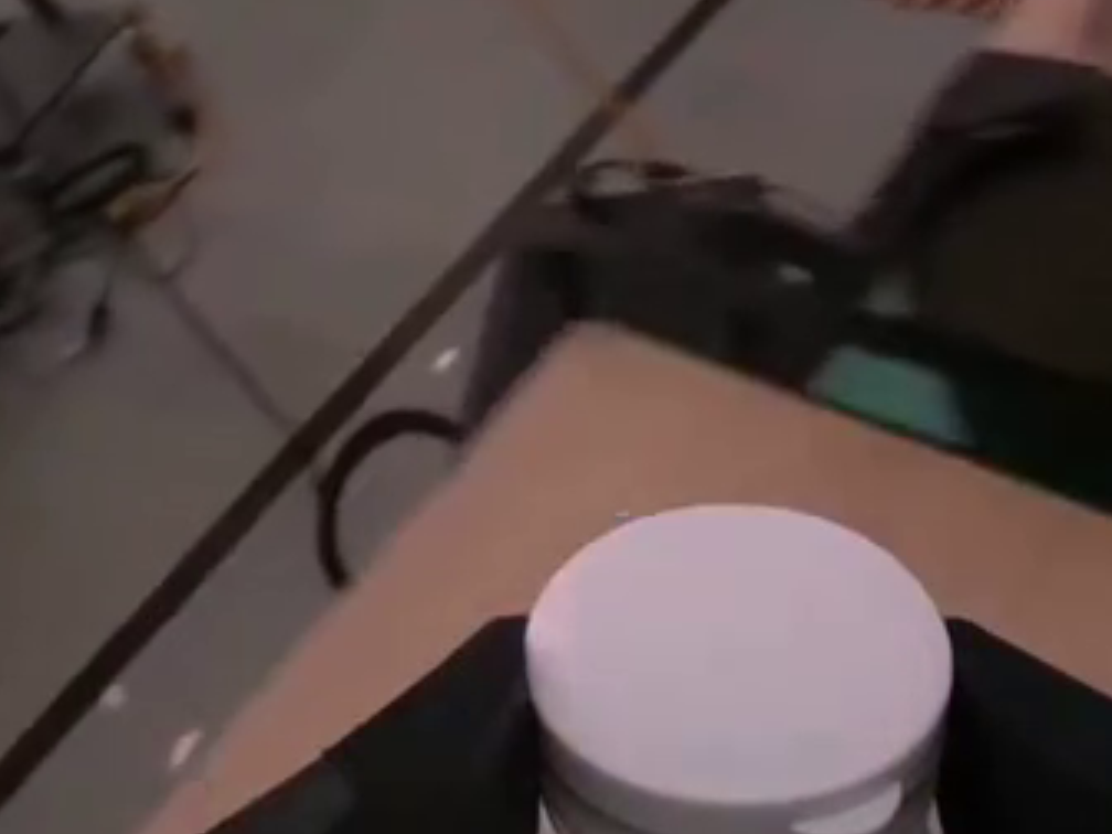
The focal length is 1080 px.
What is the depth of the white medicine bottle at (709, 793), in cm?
9.0
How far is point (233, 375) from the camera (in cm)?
192.7
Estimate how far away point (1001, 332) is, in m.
0.329
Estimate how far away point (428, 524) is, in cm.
27.1
